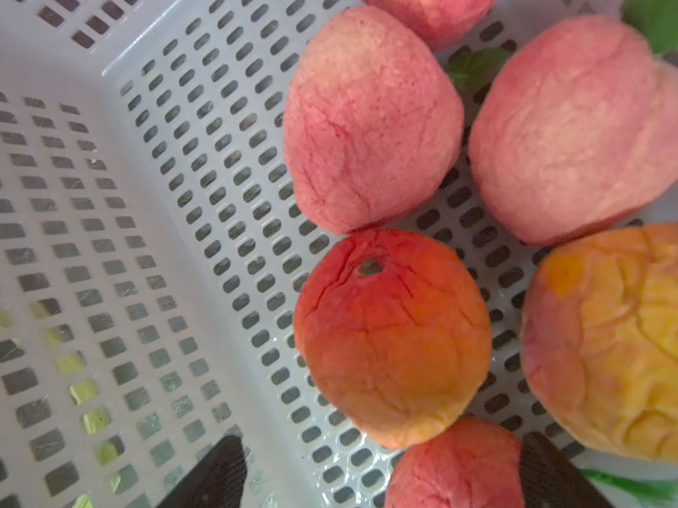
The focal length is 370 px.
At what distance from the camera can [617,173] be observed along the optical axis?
0.290 feet

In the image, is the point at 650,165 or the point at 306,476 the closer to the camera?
the point at 650,165

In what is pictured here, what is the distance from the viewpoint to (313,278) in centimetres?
13.0

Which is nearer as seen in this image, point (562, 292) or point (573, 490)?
point (573, 490)

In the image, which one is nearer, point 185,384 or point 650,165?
point 650,165

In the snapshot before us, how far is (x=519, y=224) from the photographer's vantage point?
0.360ft

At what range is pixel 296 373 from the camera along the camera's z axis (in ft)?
0.595

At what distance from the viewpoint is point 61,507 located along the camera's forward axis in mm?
123

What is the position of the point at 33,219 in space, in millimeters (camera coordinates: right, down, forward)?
(-122, -13, 162)

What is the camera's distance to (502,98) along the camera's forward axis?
10.3cm

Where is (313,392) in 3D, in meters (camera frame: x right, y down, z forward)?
(-0.011, 0.061, 0.179)

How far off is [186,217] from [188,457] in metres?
0.104

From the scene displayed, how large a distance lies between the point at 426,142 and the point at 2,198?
0.165 meters

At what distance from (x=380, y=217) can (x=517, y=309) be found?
0.236ft

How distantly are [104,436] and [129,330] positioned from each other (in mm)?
40

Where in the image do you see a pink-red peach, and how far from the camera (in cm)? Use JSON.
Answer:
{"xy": [460, 507], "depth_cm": 10.7}

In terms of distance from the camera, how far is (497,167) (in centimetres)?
10.3

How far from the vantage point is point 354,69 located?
0.107 meters
